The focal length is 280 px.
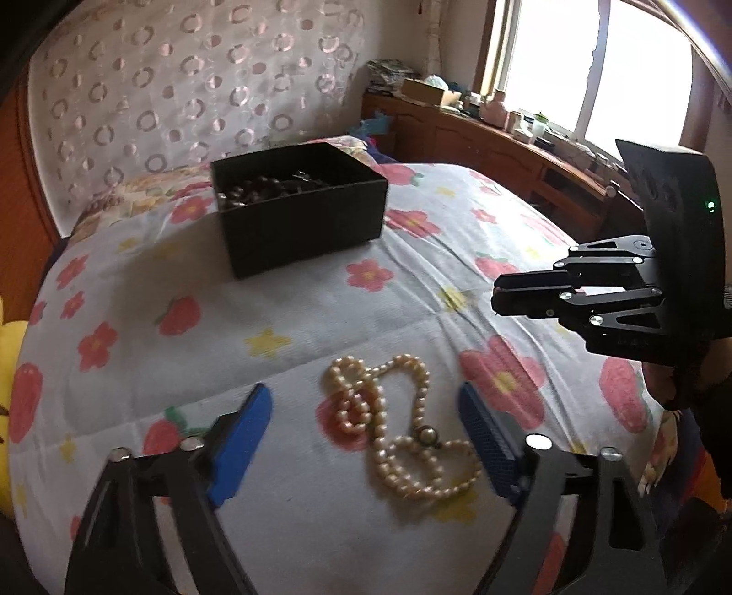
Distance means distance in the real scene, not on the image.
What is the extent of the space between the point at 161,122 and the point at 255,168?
180.6 centimetres

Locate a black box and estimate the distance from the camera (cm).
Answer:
[299,206], 17.6 cm

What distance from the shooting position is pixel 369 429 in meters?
0.13

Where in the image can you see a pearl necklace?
[428,435]

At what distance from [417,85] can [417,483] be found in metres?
2.01

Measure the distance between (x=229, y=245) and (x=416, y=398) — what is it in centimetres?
15.1

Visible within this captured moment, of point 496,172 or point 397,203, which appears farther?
point 496,172

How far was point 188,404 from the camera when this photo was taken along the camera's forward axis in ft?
0.42

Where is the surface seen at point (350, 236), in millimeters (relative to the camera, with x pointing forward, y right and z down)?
(220, -12, -60)

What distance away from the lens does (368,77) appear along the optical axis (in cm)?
162.7

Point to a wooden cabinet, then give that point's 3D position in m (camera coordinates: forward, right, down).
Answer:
[503, 151], at (1.121, 0.693, -0.806)

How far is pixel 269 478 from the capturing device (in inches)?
4.34

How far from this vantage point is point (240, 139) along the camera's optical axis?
5.097ft

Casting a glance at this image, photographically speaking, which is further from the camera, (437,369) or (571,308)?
(437,369)

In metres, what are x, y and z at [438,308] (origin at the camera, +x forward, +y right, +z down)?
(0.195, 0.052, -0.003)

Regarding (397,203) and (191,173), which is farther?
(191,173)

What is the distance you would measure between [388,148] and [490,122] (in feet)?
2.38

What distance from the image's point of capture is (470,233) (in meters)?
0.27

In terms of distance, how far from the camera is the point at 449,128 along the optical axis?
1319 mm

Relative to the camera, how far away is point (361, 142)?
1.20 metres
